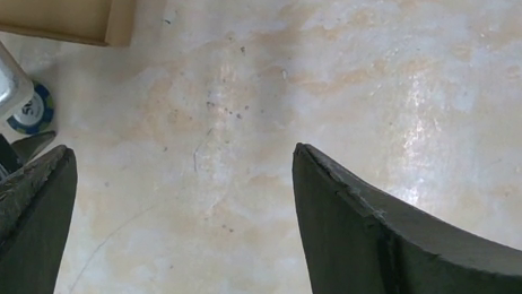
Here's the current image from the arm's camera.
**Question:** Splitting the image down the middle, would the right piece hold more or less of the blue poker chip at [32, 120] than the left piece?
**Answer:** less

**Question:** Suppose the blue poker chip at [32, 120] is slid to the right in the camera's view while the gripper stays still. Relative to the gripper, is the blue poker chip at [32, 120] moving away from it or toward it?
**Answer:** toward it

